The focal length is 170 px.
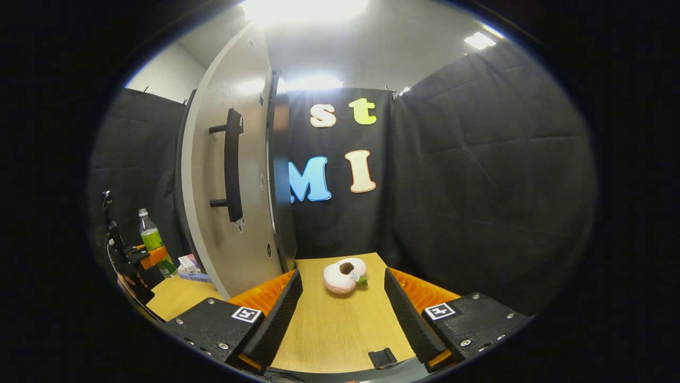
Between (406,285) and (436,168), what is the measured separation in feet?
2.52

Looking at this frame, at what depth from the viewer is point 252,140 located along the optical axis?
0.30 m

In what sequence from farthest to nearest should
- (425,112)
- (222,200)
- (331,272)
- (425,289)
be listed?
(425,112)
(331,272)
(222,200)
(425,289)

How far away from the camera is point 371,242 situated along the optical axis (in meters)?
1.01

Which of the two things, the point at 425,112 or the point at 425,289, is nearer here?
the point at 425,289

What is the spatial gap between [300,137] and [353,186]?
50.0 centimetres

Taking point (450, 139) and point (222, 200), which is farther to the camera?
point (450, 139)

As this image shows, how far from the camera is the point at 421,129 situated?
79.5cm

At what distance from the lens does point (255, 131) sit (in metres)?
0.32

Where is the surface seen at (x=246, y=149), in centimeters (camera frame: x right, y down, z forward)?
(-17.5, -9.6, 27.2)

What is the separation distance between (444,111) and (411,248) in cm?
84.1

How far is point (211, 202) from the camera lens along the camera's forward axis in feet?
0.46

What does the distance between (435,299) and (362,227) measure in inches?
37.02

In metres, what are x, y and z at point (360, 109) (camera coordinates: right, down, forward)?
(0.146, -0.700, 1.072)

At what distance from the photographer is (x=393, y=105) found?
103.5cm

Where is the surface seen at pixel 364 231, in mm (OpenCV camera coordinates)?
(143, 251, 1009)

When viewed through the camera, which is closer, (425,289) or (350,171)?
(425,289)

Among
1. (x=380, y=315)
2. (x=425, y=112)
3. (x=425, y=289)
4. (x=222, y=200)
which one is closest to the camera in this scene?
(x=425, y=289)

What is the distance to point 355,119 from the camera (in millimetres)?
1061

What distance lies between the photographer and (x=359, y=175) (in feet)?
3.37

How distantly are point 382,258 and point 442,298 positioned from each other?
3.428ft

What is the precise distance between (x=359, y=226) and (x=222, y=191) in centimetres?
90.3

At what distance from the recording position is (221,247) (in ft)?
0.50
